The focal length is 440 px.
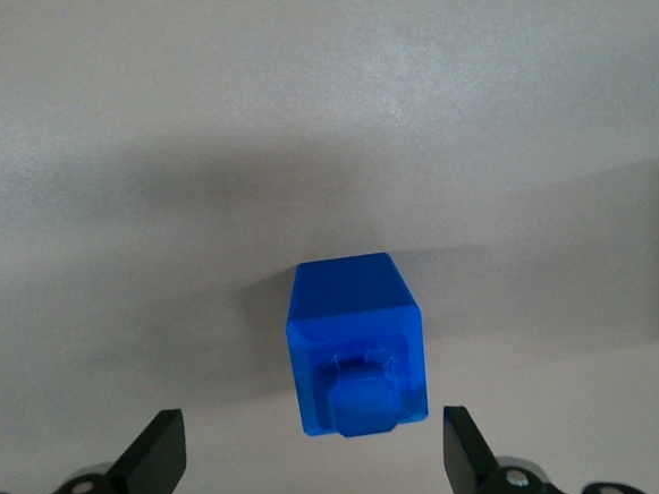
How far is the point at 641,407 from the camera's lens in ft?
0.78

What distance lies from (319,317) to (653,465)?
243 millimetres

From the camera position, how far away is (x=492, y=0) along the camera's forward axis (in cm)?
18.5

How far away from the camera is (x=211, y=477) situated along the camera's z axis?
24.3 cm

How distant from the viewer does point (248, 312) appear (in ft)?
0.72

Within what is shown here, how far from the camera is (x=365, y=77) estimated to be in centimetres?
19.2

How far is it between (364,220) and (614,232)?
0.412 ft

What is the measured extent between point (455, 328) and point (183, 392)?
0.478 ft

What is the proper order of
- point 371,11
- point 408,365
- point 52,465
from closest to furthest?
point 408,365 → point 371,11 → point 52,465

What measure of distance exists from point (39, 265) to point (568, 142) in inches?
10.10

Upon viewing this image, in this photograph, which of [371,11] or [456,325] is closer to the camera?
[371,11]

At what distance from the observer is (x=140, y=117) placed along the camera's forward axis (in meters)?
0.19

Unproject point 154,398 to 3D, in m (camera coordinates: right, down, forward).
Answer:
(-0.091, 0.079, 0.230)

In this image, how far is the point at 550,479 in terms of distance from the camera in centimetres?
24.9

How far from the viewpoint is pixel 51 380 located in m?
0.23

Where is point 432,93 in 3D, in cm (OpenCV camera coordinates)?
(4.6, -6.8, 19.4)

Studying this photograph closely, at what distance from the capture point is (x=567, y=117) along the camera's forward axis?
0.648 feet

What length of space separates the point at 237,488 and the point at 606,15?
301 mm

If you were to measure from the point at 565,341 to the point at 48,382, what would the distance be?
271 millimetres

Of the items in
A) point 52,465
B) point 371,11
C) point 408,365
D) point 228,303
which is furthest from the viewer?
point 52,465

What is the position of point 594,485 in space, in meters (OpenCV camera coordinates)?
(0.057, 0.051, 0.089)

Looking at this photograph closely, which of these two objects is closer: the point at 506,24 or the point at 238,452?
the point at 506,24

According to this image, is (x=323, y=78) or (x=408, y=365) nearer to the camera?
(x=408, y=365)
